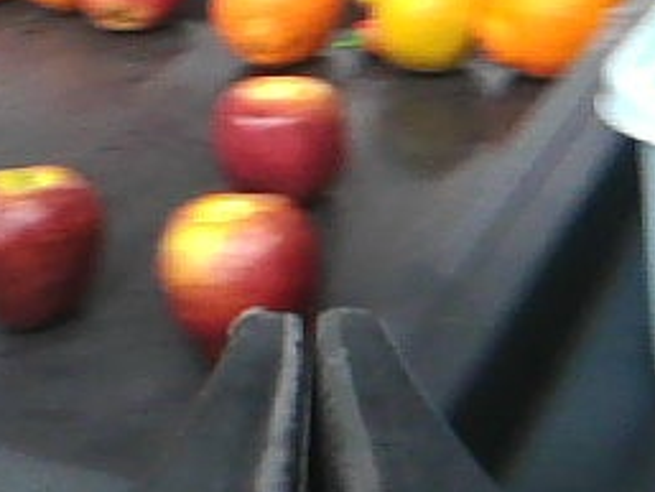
<question>What's the range from the camera to the point at (447, 488)?
(A) 88 millimeters
(B) 16 millimeters
(C) 50 millimeters
(D) 28 millimeters</question>
<answer>A</answer>
<question>So is the point at (141, 302) further from the camera than 300 millimeters, would you say?
(A) No
(B) Yes</question>
<answer>B</answer>
<question>Compute the norm of the vector from the point at (447, 488) to the point at (256, 3).
(A) 875 millimeters
(B) 3030 millimeters
(C) 1629 millimeters</question>
<answer>A</answer>
